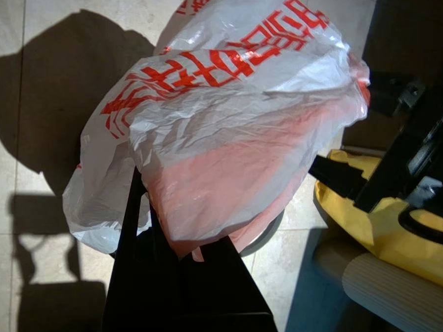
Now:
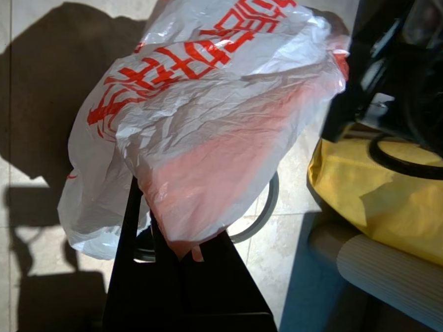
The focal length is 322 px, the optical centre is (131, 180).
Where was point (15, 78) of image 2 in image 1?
[25, 85]
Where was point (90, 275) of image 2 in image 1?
[92, 285]
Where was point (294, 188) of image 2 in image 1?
[300, 204]
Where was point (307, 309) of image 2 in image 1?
[309, 325]
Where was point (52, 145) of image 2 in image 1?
[60, 153]
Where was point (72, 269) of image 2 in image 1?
[74, 278]
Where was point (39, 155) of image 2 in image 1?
[45, 162]
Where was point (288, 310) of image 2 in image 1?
[291, 326]
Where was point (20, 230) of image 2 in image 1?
[23, 238]
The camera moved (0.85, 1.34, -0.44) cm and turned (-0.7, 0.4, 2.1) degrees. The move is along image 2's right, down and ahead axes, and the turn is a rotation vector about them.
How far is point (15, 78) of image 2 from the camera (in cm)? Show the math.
Same point in image 1: (25, 85)
Lens distortion: small
Corrected for the turn = (25, 85) rotated by (0.7, -0.4, -2.1) degrees = (19, 84)
Shift in y = 84 − 78 = 6 px, too small to triangulate
Depth by eye ≈ 58.6 cm
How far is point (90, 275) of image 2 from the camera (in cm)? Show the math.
Same point in image 1: (92, 285)
Lens distortion: small
Corrected for the turn = (92, 285) rotated by (0.7, -0.4, -2.1) degrees = (94, 282)
Shift in y = 282 − 275 = 7 px, too small to triangulate
Depth by eye ≈ 72.7 cm
